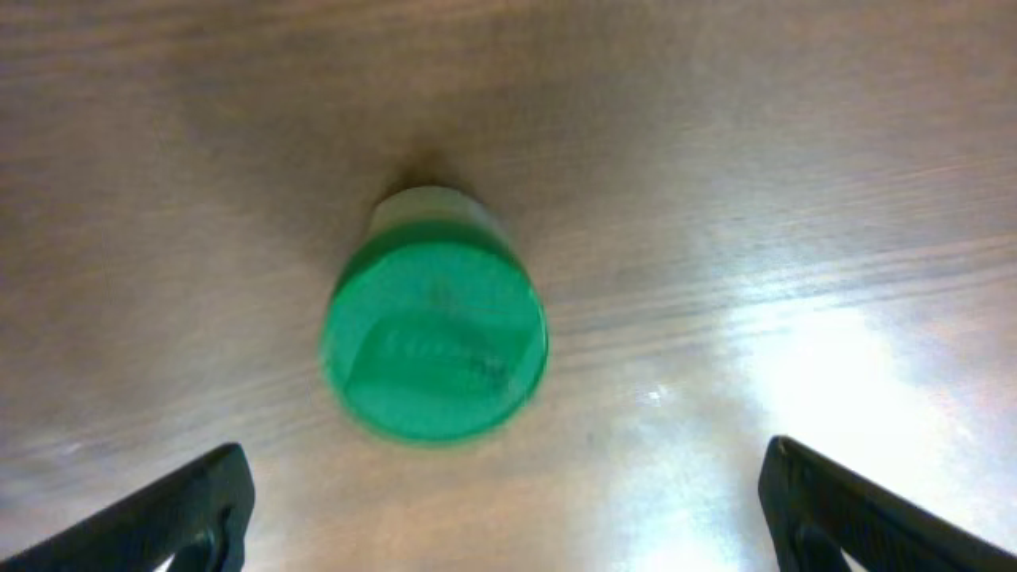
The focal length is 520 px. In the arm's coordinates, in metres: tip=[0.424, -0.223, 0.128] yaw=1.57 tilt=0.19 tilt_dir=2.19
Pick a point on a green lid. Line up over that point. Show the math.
Green lid: pixel (436, 326)
Where the gripper would land: (478, 348)
Gap right in the picture ≈ -0.011 m
Gap up in the picture ≈ 0.007 m
Picture right, in the arm's axes = (cos(yaw), sin(yaw)) = (cos(1.57), sin(1.57)) = (0.001, 1.000)
Picture up, in the arm's axes = (-sin(yaw), cos(yaw)) = (-1.000, 0.001)
Move = gap right · picture right + gap up · picture up = -0.011 · (0.001, 1.000) + 0.007 · (-1.000, 0.001) = (-0.007, -0.011) m
Goal = tip + move = (0.424, -0.223) + (-0.007, -0.011) = (0.417, -0.234) m
Length of the move = √((-0.007)² + (-0.011)²) = 0.013 m
Lined up already (within 0.02 m)? 0.013 < 0.02, so yes
